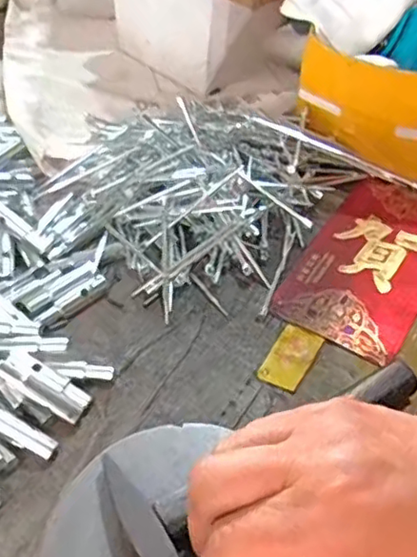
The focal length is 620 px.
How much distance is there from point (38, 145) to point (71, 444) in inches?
9.78

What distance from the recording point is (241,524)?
221mm

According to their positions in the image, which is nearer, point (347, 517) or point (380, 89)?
point (347, 517)

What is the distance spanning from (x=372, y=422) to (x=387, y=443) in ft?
0.047

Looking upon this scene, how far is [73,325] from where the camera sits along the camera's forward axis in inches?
15.10

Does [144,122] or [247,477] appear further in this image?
[144,122]

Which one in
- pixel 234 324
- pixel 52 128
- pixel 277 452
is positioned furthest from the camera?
pixel 52 128

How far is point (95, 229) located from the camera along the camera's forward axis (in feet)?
1.407

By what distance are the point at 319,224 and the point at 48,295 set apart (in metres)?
0.197

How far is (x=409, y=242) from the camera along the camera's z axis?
0.426 m

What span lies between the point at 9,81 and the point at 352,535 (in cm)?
48.9

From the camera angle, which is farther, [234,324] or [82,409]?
[234,324]

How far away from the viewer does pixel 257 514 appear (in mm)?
220

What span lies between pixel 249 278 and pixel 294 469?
0.195 metres

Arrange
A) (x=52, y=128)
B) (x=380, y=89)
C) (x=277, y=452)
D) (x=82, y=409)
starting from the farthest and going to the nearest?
(x=52, y=128) → (x=380, y=89) → (x=82, y=409) → (x=277, y=452)

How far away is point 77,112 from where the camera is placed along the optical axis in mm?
535

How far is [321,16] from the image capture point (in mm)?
446

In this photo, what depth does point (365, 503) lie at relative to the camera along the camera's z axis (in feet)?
0.693

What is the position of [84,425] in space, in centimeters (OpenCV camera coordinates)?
(-6.7, 8.0, 33.9)

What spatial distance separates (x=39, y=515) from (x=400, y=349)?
8.69 inches

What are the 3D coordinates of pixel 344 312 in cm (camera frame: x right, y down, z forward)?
(8.6, 2.1, 38.6)

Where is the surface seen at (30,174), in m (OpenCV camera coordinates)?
(-0.134, -0.079, 0.474)

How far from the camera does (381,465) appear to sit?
0.220 metres
